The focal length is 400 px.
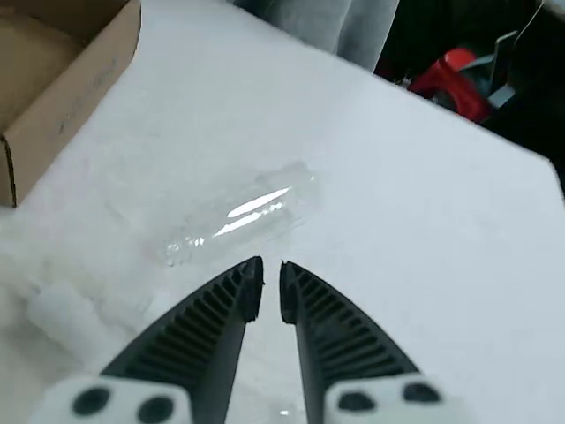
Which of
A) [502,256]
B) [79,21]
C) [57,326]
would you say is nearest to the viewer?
[57,326]

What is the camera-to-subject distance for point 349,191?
13.99 inches

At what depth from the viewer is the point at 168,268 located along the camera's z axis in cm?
24.4

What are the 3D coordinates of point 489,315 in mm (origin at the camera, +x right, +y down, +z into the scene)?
(173, 90, 348)

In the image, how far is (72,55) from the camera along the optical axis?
0.296 meters

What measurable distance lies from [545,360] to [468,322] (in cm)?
8.7

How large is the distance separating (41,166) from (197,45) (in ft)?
0.653

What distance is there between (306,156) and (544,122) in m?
1.816

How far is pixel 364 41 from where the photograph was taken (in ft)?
1.495

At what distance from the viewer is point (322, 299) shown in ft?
0.375

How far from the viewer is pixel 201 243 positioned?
263 millimetres

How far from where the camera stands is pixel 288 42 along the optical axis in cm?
44.6

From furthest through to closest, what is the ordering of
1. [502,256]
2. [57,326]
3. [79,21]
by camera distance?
[502,256]
[79,21]
[57,326]

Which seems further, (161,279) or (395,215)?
(395,215)

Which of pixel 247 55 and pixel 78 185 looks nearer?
pixel 78 185

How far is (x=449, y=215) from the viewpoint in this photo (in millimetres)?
406

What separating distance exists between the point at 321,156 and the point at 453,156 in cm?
20.2

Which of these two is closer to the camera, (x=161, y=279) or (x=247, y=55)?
(x=161, y=279)

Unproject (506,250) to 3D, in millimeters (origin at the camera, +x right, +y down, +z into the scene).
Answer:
(226, 40, 419)

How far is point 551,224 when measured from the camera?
50.0cm

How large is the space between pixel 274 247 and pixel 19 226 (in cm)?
15.2

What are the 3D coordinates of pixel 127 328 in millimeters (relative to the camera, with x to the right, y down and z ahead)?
(-87, 62, 214)

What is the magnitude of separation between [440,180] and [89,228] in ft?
1.145
